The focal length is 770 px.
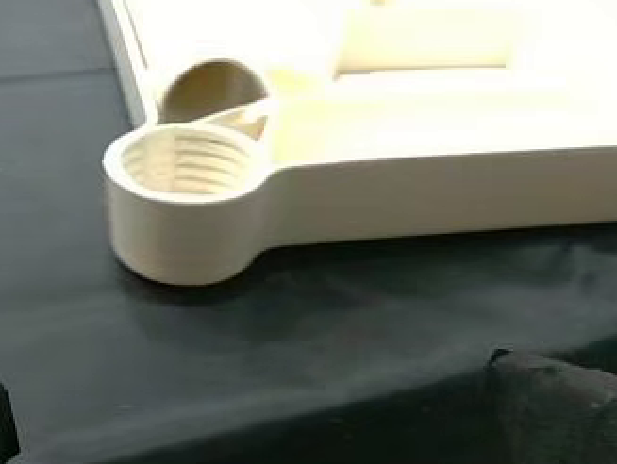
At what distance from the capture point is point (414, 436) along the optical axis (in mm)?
242

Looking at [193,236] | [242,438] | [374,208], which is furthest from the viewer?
[374,208]

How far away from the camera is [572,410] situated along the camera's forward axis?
0.088m

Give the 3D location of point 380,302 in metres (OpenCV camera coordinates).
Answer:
(0.025, 0.025, 0.278)

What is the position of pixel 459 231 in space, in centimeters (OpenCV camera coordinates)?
(5.9, 0.0, 32.0)

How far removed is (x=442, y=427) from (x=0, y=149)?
23.4 cm

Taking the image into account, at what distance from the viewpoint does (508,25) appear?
47.6cm

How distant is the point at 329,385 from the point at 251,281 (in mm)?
57

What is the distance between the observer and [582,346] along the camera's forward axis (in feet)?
0.883

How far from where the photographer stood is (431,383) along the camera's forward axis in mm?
246

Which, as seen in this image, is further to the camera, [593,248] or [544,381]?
[593,248]

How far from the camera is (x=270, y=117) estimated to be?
0.314 metres

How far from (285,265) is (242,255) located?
0.069 ft

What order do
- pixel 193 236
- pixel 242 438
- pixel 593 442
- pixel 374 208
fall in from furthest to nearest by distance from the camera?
pixel 374 208
pixel 193 236
pixel 242 438
pixel 593 442

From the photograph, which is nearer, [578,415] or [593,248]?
[578,415]

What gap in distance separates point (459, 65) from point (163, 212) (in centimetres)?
27.7

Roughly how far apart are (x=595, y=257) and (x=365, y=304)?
101 mm

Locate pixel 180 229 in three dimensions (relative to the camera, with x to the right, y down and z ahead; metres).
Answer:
(-0.044, -0.001, 0.258)

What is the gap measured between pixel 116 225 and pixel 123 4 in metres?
0.189

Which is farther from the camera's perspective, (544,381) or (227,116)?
(227,116)

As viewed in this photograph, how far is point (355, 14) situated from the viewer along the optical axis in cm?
44.8

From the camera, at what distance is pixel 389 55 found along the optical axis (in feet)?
1.521

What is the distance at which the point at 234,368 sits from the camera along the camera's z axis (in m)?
0.242
